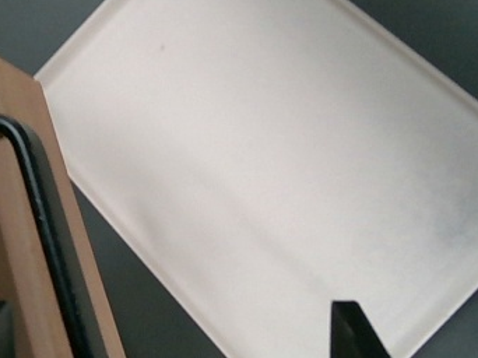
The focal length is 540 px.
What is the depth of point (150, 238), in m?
0.445
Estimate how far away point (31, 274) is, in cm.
21.7
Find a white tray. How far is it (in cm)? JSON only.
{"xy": [287, 165], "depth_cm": 43.1}
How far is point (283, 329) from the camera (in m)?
0.408
